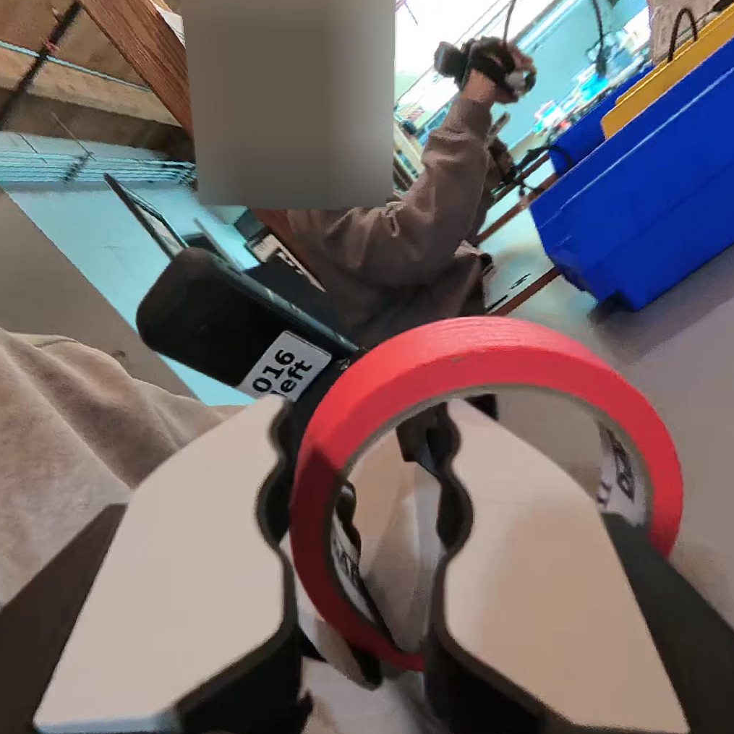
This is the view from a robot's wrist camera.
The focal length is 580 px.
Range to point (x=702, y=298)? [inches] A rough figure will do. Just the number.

16

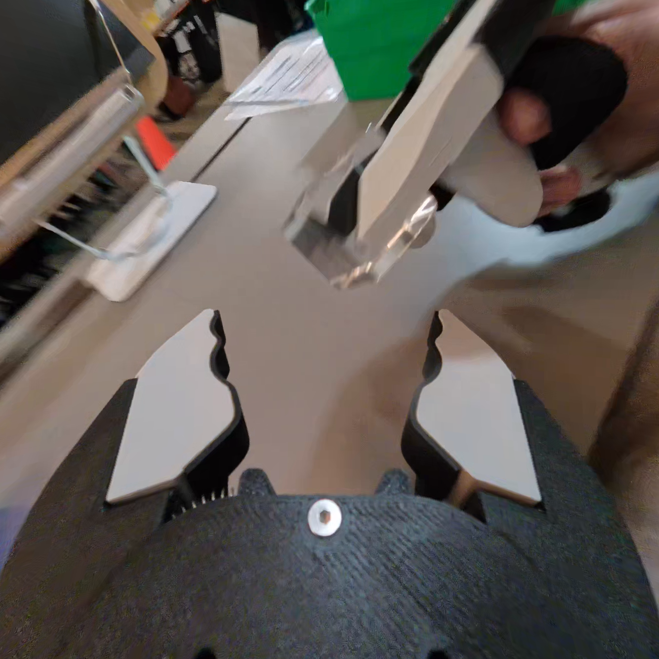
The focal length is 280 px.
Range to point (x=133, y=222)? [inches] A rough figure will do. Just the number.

20

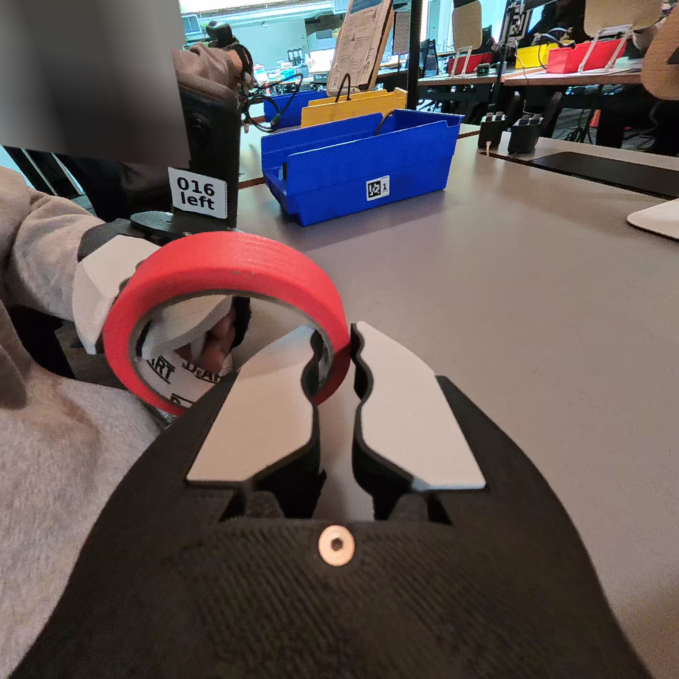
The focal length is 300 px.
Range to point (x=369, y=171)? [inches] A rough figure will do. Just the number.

17

